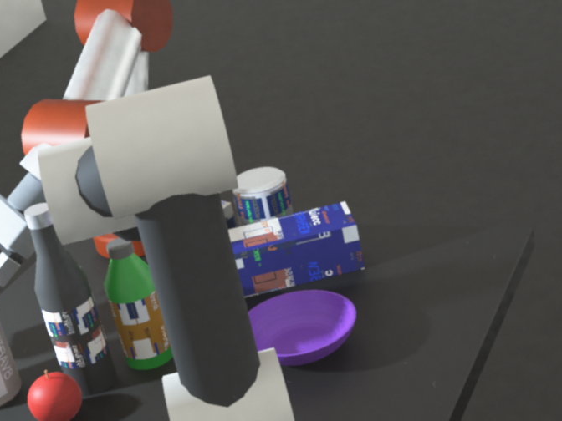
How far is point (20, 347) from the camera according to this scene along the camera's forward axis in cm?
146.7

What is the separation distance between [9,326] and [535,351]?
4.886ft

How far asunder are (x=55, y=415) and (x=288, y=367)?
26.6cm

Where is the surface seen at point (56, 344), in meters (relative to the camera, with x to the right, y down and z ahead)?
(-0.257, 0.154, 1.312)

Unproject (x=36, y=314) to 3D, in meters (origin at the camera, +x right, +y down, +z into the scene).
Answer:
(-0.328, 0.140, 1.537)

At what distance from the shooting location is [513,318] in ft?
9.183

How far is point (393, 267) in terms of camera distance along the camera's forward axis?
1.465m

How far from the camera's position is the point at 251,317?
136.2 cm

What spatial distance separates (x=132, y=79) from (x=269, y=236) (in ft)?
1.039

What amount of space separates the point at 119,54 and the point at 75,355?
0.419 metres

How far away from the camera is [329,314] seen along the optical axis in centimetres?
136.5

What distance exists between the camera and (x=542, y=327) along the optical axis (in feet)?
9.002

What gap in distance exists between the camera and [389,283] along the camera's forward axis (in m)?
1.432

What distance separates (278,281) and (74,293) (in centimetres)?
29.2

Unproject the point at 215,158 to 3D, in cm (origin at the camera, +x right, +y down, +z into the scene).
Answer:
(-5.1, -4.1, 89.8)

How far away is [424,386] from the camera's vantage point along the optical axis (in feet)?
4.023

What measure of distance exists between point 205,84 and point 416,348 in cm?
50.3

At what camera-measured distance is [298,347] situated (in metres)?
1.333
